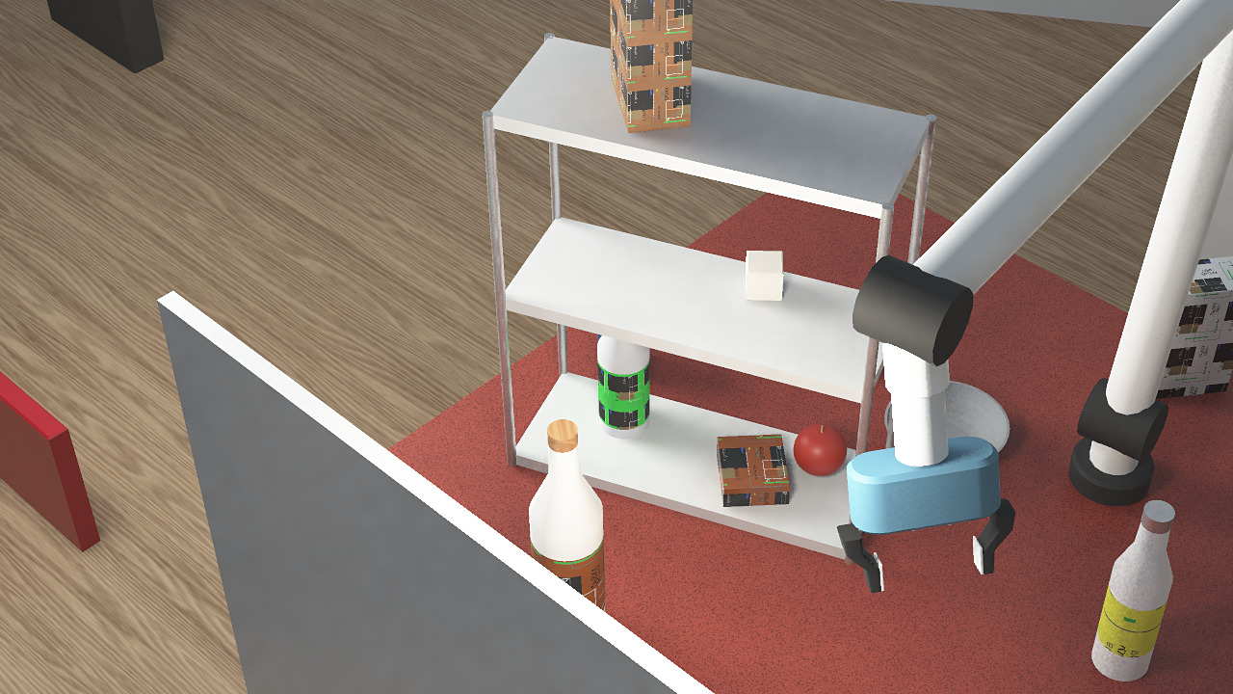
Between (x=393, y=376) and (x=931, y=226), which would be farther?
(x=393, y=376)

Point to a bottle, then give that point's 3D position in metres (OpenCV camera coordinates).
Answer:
(1136, 599), at (0.526, 0.255, 1.895)

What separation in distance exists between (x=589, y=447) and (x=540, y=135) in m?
0.48

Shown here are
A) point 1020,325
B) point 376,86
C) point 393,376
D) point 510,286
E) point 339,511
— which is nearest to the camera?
point 339,511

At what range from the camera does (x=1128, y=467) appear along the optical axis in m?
2.15

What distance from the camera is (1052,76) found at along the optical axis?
4.48 metres

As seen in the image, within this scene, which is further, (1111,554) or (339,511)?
(1111,554)

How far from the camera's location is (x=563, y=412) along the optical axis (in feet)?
7.45

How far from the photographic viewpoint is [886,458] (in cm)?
166.3

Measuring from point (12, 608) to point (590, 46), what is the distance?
72.17 inches

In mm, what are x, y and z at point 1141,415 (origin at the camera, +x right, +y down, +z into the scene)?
(588, 77, 2094)

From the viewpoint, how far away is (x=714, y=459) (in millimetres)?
2209

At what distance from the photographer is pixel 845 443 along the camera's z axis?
2.17 meters

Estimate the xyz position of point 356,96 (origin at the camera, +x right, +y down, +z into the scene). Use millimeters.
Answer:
(-617, -594, 4448)

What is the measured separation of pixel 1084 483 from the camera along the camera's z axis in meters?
2.16

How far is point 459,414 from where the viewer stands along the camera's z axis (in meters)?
2.29

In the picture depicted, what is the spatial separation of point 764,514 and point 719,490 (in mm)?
63

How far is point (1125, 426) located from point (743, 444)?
1.418ft
